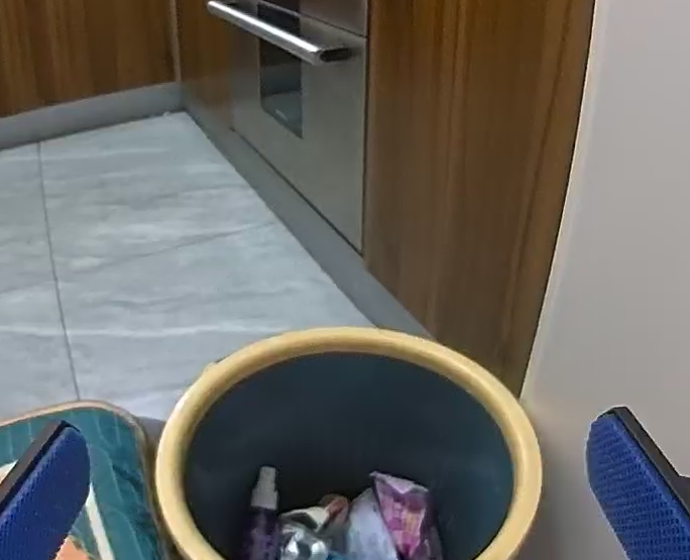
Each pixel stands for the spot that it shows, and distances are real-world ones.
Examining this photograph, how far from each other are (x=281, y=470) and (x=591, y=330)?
0.309 meters

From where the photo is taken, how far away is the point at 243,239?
113.9 cm

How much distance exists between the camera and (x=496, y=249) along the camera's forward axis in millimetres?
603

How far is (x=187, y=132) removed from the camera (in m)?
1.591

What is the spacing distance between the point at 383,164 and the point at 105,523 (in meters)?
0.533

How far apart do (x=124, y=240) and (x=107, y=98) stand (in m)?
0.676

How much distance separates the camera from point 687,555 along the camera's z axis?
72 millimetres

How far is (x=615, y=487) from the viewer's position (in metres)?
0.097

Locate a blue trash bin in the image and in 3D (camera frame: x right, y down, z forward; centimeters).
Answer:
(442, 431), at (8.1, 12.6, 50.4)

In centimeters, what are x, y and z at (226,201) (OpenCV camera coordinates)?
(-24.6, -16.2, 126.9)

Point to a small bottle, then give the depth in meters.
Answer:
[263, 523], 0.505 meters

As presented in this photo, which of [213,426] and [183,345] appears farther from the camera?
[183,345]

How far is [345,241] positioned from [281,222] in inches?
11.23

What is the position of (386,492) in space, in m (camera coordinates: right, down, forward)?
(0.038, 0.193, 0.542)

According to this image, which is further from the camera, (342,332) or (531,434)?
(342,332)

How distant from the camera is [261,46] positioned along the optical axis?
3.399ft

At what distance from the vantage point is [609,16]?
0.281 metres

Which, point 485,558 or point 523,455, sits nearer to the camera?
point 485,558

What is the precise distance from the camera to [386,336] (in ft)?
1.653
